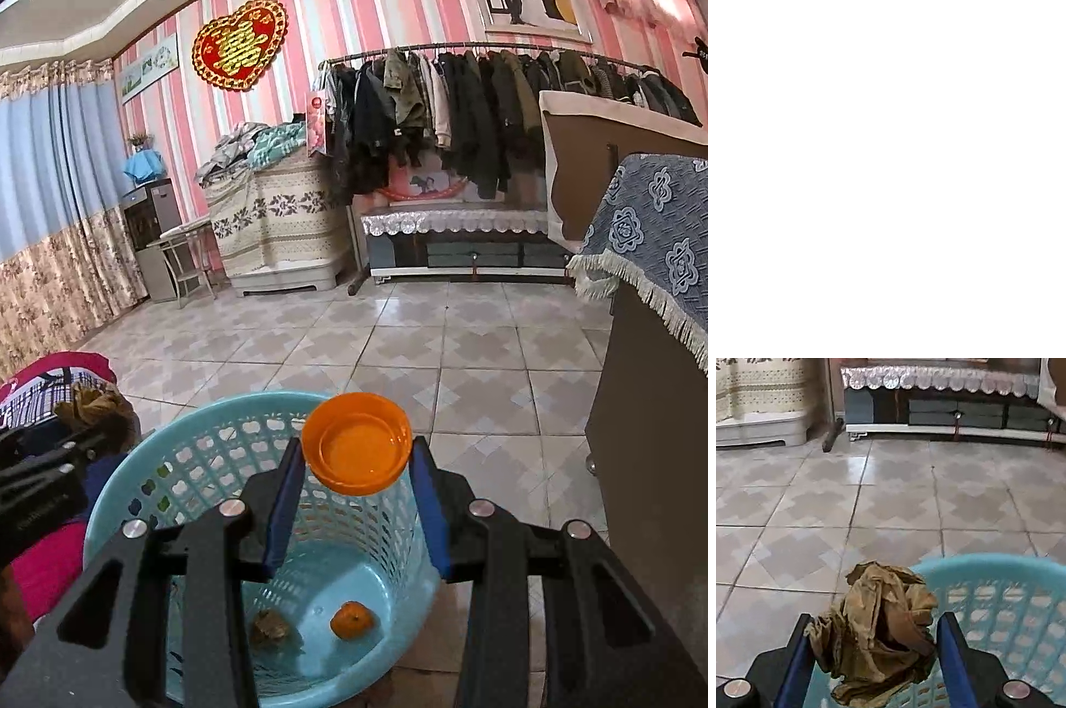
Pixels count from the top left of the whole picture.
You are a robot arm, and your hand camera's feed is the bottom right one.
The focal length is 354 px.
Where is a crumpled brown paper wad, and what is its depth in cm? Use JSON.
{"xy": [875, 629], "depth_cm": 11.0}
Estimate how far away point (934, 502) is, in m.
1.288
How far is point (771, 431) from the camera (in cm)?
175.0
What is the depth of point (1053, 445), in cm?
176.7
